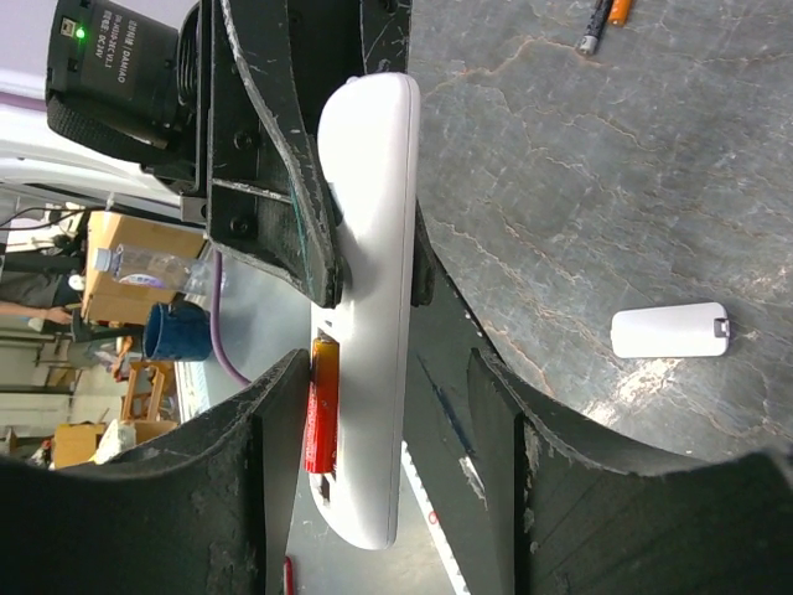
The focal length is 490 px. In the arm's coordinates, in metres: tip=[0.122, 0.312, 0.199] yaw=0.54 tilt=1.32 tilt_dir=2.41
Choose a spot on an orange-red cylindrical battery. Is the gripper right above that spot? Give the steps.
Orange-red cylindrical battery: pixel (324, 393)
Spot straight below the gripper: (387, 357)
Error right in the image: about -0.010 m
Error up in the image: about -0.010 m
Image right, in the arm's axes = (cos(yaw), sin(yaw)) = (cos(0.54), sin(0.54)) = (0.858, 0.514)
Image up, in the arm's axes = (-sin(yaw), cos(yaw)) = (-0.514, 0.858)
Move = error right * image right + error up * image up = -0.010 * (0.858, 0.514) + (-0.010) * (-0.514, 0.858) = (-0.003, -0.014) m
Goal = tip + move = (0.122, 0.312) + (-0.003, -0.014) = (0.119, 0.298) m
Length of the move = sqrt((-0.003)^2 + (-0.014)^2) = 0.014 m
Lined up (within 0.02 m)? 0.014 < 0.02, so yes
